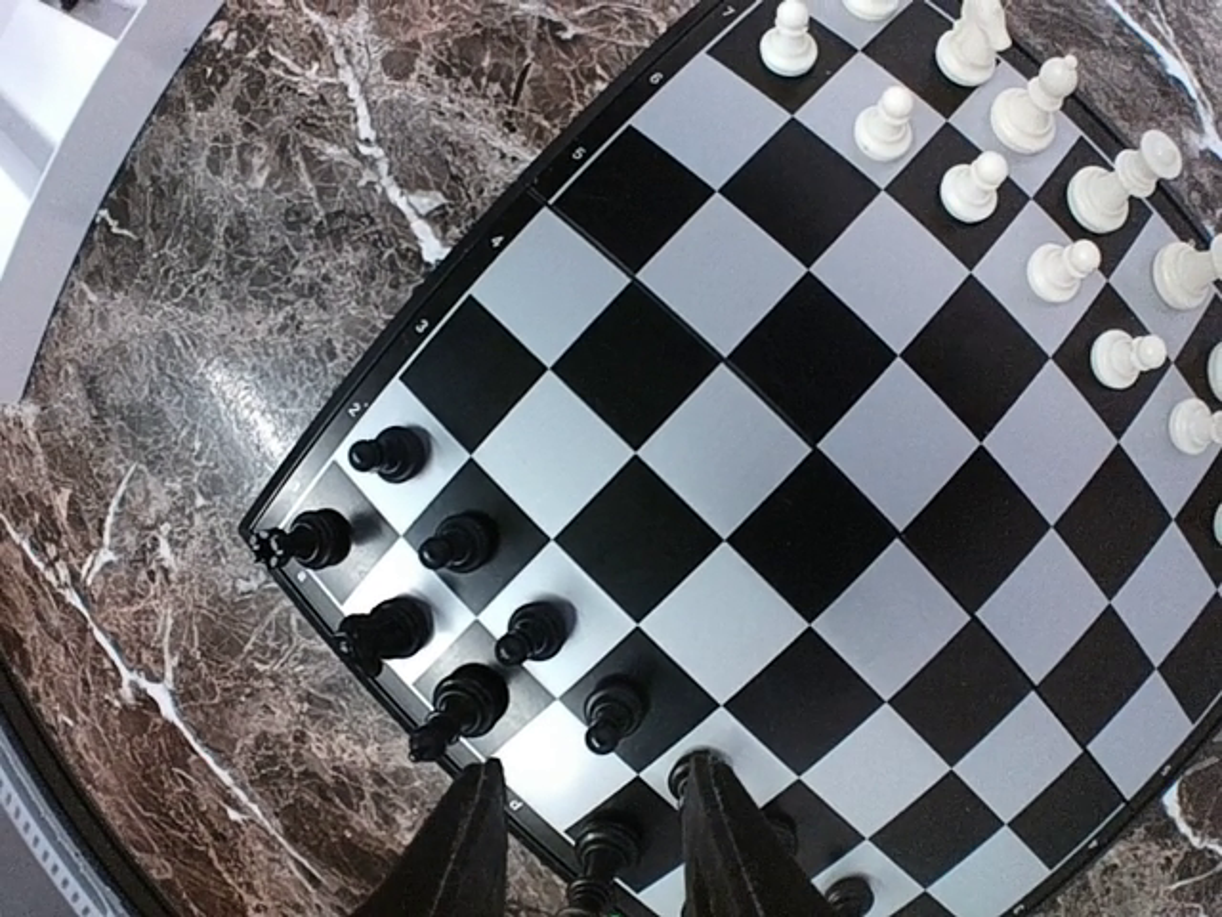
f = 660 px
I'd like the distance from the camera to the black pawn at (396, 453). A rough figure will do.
approximately 17cm
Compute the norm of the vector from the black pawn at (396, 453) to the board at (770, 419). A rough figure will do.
approximately 10cm
